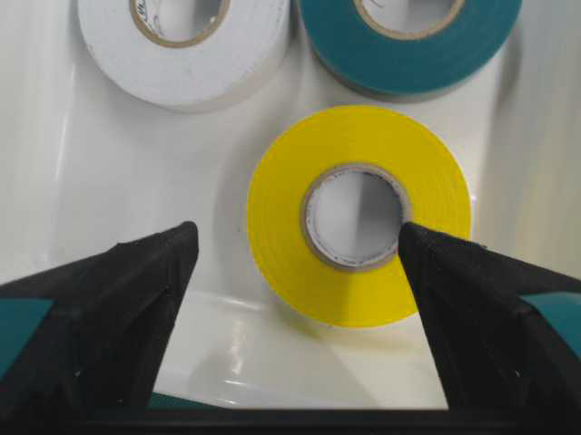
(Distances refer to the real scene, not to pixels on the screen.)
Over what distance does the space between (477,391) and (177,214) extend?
130 millimetres

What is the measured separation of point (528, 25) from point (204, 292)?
5.86 inches

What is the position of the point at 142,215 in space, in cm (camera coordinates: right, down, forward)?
(-5.2, 0.1, 21.9)

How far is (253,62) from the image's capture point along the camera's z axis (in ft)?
0.629

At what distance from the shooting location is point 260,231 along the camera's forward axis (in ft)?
0.638

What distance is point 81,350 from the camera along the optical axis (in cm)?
10.2

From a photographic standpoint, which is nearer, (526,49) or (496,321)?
(496,321)

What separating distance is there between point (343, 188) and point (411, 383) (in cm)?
7.2

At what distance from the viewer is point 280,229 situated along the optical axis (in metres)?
0.193

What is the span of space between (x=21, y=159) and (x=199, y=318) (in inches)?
3.53

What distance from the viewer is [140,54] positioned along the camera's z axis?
0.649ft

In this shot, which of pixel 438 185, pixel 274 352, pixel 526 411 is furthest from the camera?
pixel 274 352

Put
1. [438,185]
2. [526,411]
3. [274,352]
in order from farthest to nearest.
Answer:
[274,352], [438,185], [526,411]

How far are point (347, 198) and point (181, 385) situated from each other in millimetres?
91

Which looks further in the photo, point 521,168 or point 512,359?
point 521,168

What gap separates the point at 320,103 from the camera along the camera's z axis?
0.208m

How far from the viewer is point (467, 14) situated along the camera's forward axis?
18.4cm

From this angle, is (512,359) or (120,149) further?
(120,149)

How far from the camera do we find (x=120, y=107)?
0.220m

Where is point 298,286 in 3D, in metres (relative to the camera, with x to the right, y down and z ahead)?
(0.006, 0.024, 0.193)

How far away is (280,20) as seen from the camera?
0.191 m

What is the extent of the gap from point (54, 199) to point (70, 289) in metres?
0.126

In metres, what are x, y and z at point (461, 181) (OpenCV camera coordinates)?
(0.057, -0.010, 0.184)
